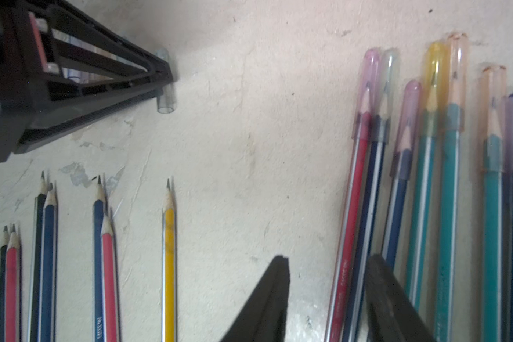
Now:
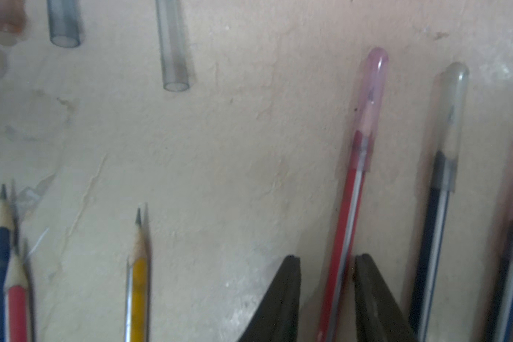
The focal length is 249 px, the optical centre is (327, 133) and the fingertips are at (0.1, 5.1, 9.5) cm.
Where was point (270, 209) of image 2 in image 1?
[244, 168]
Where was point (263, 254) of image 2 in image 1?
[240, 198]
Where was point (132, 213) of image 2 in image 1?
[165, 182]
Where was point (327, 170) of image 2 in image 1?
[277, 137]
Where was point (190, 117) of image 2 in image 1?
[195, 118]
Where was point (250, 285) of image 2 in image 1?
[234, 220]
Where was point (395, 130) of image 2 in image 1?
[319, 103]
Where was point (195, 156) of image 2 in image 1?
[199, 142]
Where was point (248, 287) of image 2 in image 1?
[232, 222]
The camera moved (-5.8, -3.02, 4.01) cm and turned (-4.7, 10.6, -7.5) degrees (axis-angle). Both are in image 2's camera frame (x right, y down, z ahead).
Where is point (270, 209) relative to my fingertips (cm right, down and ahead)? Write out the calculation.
Match in image 1: (244, 168)
Lens distortion: small
Without the rotation = (244, 168) rotated by (4.7, -10.6, 7.5) degrees = (187, 134)
Shift in x = 187 - 270 = -83 px
Pixels from centre = 187 - 327 = -140 px
Depth = (focal length · move right - pixels from centre · move ahead) / shift = (249 · (-5.8) - (-140) · 4.01) / (-83) = (-1444.2 - (-561.4)) / (-83) = -882.8 / (-83) = 10.6 cm
Right of the camera ≈ -2.4 cm
Down from the camera ≈ 3.0 cm
Offset = (right, down, depth) - fingertips = (-2.4, 3.0, 10.6) - (0.1, 5.1, 9.5) = (-2.5, -2.1, 1.1) cm
If I closed now, would that point be between the fingertips? no
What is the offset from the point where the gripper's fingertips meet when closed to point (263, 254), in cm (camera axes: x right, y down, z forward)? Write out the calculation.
Match in image 1: (240, 198)
Lens distortion: small
Without the rotation = (240, 198) rotated by (4.7, -10.6, 7.5) degrees = (179, 166)
Shift in y = 166 - 254 = -88 px
Pixels from centre = 166 - 133 = 33 px
Depth = (focal length · move down - pixels from centre · move ahead) / shift = (249 · (-3.02) - 33 · 4.01) / (-88) = (-751.98 - 132.33) / (-88) = -884.31 / (-88) = 10.0 cm
Right of the camera ≈ -2.6 cm
Down from the camera ≈ 4.6 cm
Offset = (right, down, depth) - fingertips = (-2.6, 4.6, 10.0) - (0.1, 5.1, 9.5) = (-2.7, -0.5, 0.5) cm
If I closed now, would that point be between the fingertips? maybe
